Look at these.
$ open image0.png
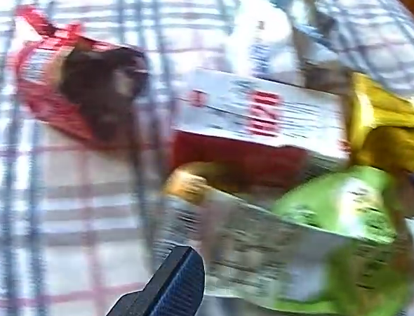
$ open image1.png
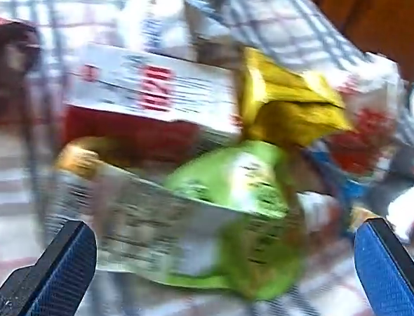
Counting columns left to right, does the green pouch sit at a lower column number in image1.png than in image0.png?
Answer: yes
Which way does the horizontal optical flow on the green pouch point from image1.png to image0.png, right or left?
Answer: right
